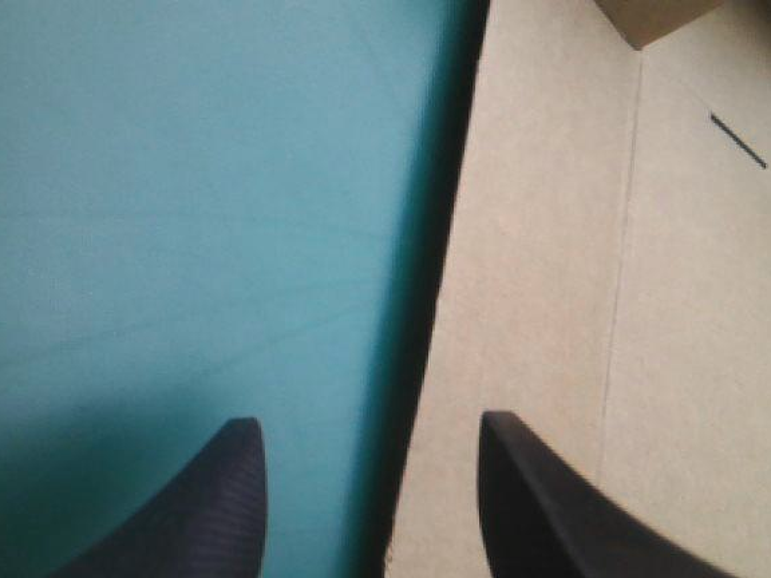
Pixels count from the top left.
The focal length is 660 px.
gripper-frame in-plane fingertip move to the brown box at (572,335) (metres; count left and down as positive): (-0.077, 0.033)
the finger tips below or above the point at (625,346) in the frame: below
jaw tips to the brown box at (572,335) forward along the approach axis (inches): 4.9
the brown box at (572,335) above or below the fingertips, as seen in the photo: above
